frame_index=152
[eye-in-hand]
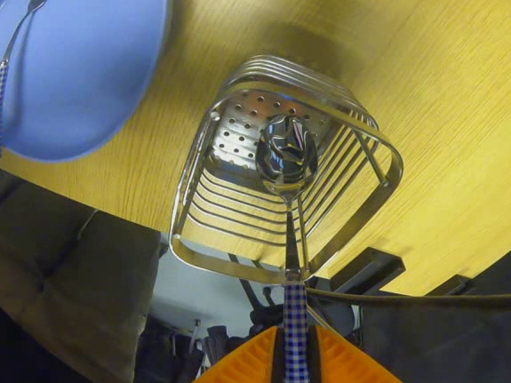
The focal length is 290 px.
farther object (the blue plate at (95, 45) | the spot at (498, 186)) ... the spot at (498, 186)
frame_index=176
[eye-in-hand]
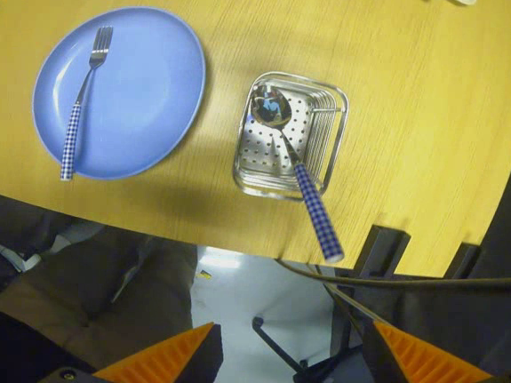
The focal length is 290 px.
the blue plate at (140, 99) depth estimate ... 0.282 metres
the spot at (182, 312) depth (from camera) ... 0.545 metres
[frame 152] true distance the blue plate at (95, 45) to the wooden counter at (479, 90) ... 0.275 metres
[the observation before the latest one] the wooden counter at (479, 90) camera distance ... 0.156 metres
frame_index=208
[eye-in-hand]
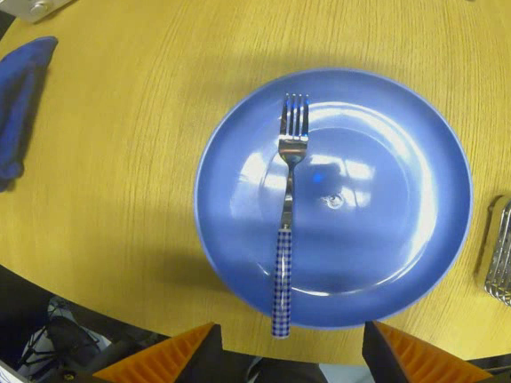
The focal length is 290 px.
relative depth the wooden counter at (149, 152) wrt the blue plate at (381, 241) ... 0.032 metres
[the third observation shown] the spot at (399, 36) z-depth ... 0.202 metres
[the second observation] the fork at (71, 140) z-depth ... 0.257 metres
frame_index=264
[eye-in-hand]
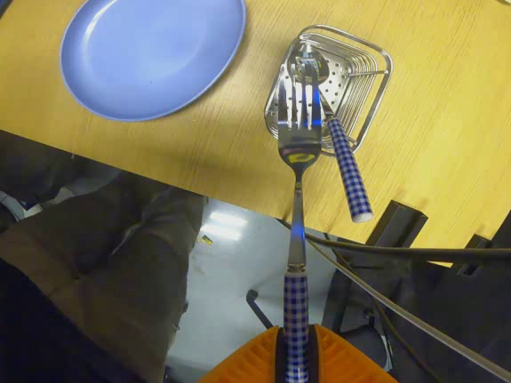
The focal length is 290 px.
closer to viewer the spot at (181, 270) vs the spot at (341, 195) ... the spot at (341, 195)
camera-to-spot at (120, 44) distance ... 0.255 metres
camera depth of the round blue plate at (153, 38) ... 0.256 metres
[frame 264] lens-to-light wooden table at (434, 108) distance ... 0.282 metres
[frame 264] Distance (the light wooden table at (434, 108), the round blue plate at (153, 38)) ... 0.326 metres
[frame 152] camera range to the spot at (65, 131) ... 0.188 metres
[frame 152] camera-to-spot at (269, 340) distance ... 0.115 metres
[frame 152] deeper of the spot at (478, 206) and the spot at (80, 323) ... the spot at (80, 323)
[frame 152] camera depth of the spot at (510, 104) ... 0.155 metres
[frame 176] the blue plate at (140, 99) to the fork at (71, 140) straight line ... 0.089 metres
